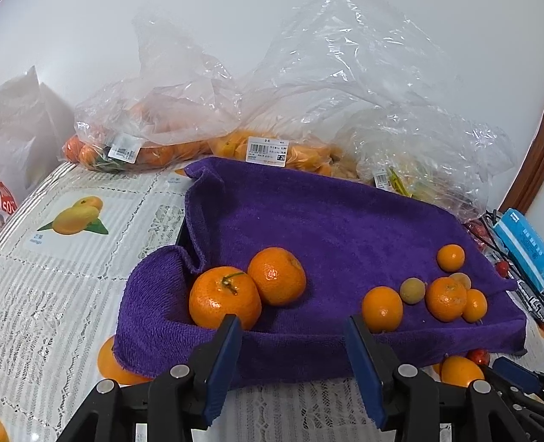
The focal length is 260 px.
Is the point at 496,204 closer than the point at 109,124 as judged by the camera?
No

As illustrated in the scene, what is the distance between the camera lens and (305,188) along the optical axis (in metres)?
0.293

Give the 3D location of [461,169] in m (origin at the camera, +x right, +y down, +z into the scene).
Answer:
(0.248, -0.077, 0.278)

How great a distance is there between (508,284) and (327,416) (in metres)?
0.247

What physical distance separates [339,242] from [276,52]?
0.693 ft

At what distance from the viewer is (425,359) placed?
0.147 m

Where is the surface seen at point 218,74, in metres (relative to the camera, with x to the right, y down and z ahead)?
(-0.053, -0.142, 0.220)

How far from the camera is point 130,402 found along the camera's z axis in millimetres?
59

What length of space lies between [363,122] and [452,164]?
0.130 metres

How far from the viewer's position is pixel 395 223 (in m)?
0.311

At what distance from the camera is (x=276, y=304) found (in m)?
0.164

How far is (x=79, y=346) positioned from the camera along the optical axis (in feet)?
0.395

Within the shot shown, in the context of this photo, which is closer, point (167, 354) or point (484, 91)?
point (167, 354)

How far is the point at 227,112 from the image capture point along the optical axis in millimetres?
240

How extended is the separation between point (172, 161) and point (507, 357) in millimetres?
470

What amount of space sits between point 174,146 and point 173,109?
83 millimetres

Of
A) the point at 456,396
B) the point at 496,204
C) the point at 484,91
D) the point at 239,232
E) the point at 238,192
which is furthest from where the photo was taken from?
the point at 496,204

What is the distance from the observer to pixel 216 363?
7.6cm

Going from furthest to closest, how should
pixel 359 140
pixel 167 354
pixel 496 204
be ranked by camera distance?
pixel 496 204 > pixel 359 140 > pixel 167 354

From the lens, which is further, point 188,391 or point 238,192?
point 238,192

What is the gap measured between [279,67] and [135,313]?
9.11 inches

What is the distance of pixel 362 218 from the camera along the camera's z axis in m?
0.304

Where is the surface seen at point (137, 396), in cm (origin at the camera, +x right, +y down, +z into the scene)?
(-4.6, 5.5, 6.3)
